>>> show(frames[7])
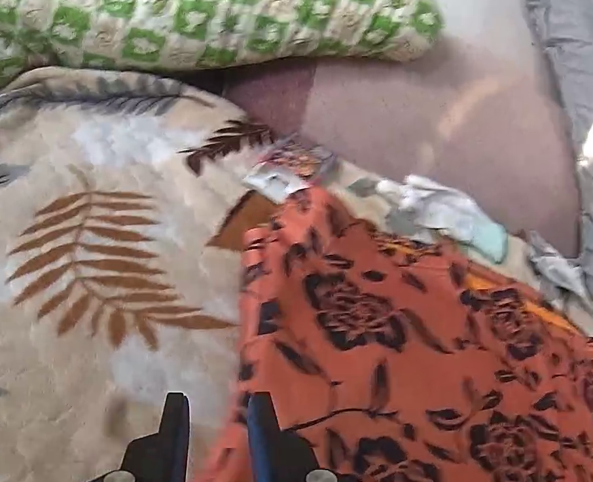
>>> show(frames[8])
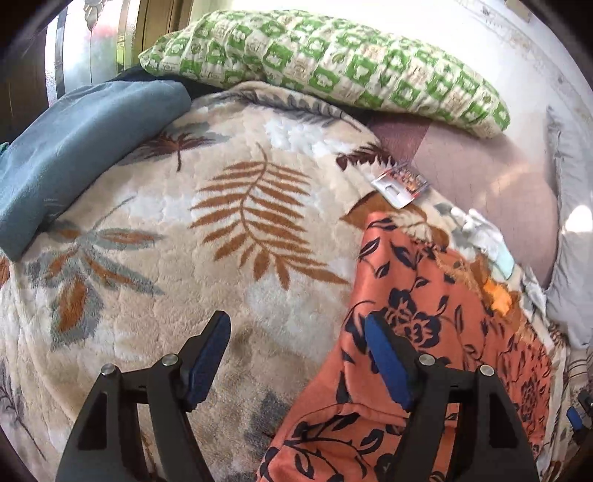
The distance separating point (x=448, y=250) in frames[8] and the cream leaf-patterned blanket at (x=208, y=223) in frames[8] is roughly 27.5 cm.
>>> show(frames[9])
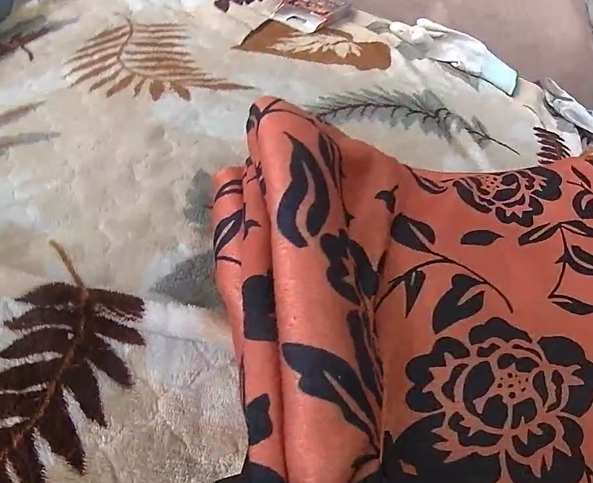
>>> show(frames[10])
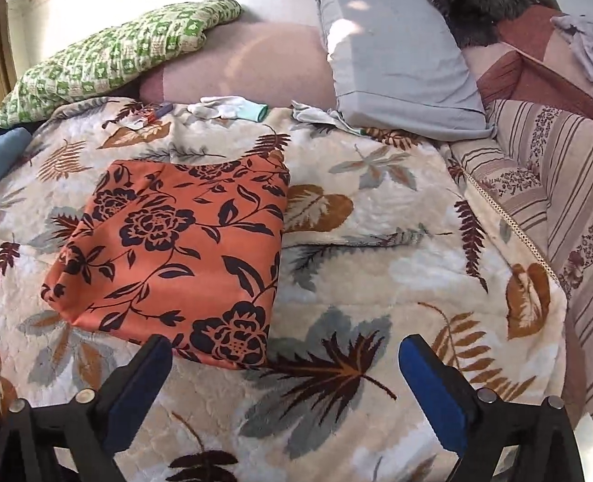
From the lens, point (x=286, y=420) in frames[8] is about 11.1 cm away.
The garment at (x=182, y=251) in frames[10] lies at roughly 25.7 cm from the camera.
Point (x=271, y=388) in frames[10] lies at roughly 22.2 cm from the camera.
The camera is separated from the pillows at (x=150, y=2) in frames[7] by 32.5 cm.
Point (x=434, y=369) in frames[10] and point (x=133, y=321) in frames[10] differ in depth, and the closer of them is point (x=434, y=369) in frames[10].
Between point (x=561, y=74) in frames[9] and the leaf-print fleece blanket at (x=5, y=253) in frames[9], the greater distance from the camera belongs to point (x=561, y=74) in frames[9].
